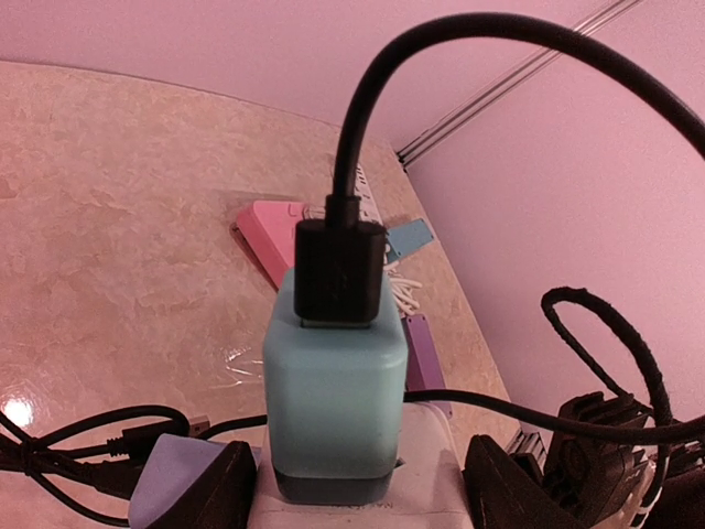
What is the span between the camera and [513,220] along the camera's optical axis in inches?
31.29

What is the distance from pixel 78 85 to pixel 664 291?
99.7 cm

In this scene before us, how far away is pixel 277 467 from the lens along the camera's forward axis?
0.240 ft

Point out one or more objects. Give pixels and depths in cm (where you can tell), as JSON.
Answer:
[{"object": "black cable", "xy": [364, 121]}, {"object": "teal plug", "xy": [334, 380], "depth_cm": 6.5}, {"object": "white cube socket", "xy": [424, 476], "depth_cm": 8.5}]

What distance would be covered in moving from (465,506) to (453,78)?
31.58 inches

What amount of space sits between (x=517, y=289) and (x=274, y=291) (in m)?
0.565

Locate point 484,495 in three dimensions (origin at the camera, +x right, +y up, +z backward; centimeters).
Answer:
(3.2, -5.6, -8.0)

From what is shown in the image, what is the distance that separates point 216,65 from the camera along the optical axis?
1.573 feet

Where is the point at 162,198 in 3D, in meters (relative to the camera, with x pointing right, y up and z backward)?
(-0.208, 0.072, -0.386)

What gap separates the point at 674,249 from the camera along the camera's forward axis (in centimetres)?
57.1

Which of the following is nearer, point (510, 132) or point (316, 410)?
point (316, 410)

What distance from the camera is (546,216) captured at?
29.37 inches

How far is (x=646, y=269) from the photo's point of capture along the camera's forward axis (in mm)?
611

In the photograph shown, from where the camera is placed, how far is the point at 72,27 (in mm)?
308

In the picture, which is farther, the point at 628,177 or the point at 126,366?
the point at 628,177

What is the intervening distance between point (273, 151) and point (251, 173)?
0.250 ft

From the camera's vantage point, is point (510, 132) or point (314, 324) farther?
point (510, 132)

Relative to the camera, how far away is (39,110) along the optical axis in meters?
0.303
